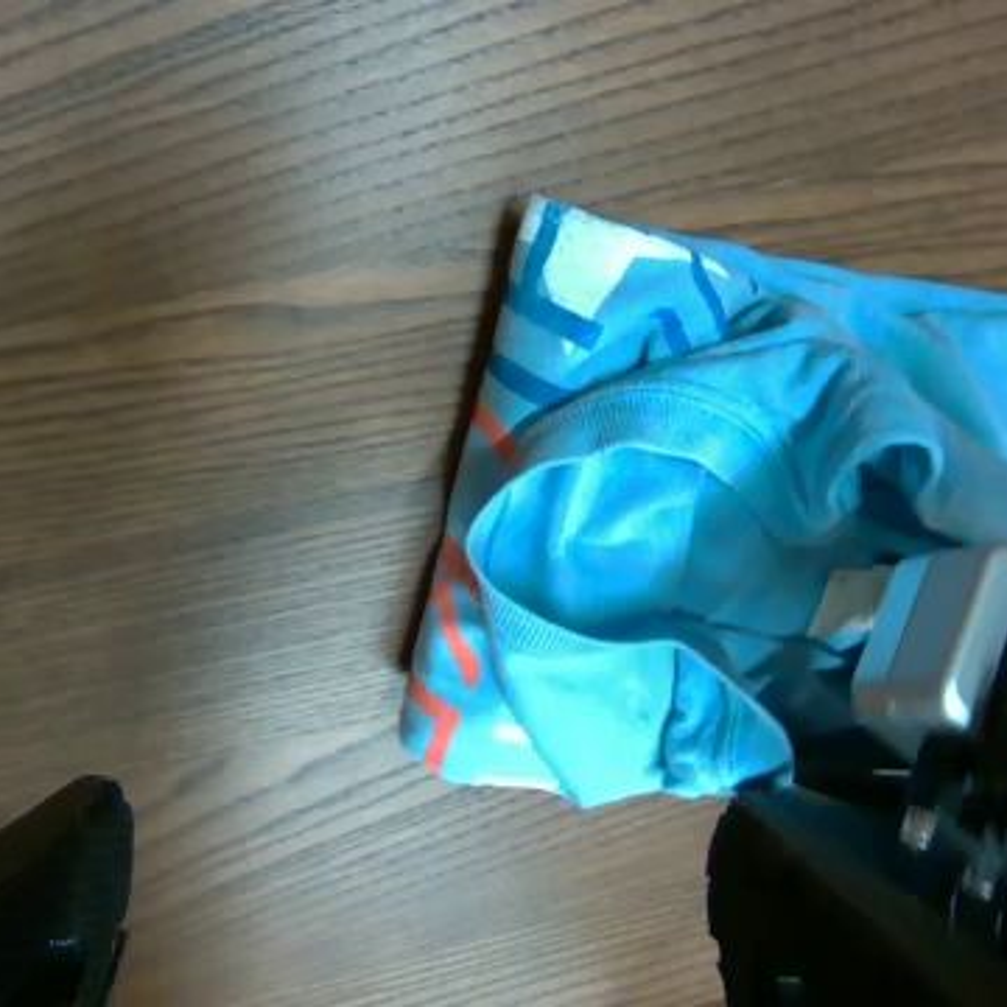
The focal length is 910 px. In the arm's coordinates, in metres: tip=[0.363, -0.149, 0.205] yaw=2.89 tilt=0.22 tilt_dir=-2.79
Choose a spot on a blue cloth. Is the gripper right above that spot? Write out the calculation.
Blue cloth: pixel (765, 420)
Spot straight below the gripper: (309, 395)
Gap right in the picture: about 0.126 m
Gap up in the picture: about 0.003 m
Picture right, in the arm's axes = (cos(yaw), sin(yaw)) = (cos(2.89), sin(2.89)) = (-0.969, 0.249)
Picture up, in the arm's axes = (-sin(yaw), cos(yaw)) = (-0.249, -0.969)
Move = gap right * picture right + gap up * picture up = 0.126 * (-0.969, 0.249) + 0.003 * (-0.249, -0.969) = (-0.123, 0.028) m
Target = tip + move = (0.363, -0.149) + (-0.123, 0.028) = (0.240, -0.121) m
Length of the move = sqrt((-0.123)^2 + 0.028^2) = 0.126 m
Lined up (within 0.02 m)? 0.126 >= 0.02, so no
